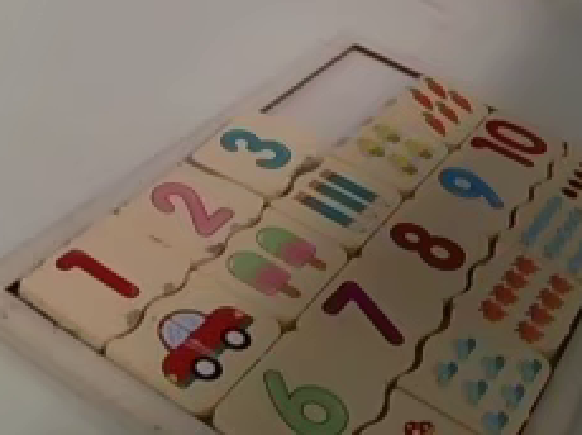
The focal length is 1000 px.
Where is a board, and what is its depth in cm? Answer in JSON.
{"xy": [299, 337], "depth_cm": 23.6}
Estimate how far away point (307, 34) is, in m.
0.375
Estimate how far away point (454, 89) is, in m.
0.355
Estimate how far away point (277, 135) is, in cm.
30.5
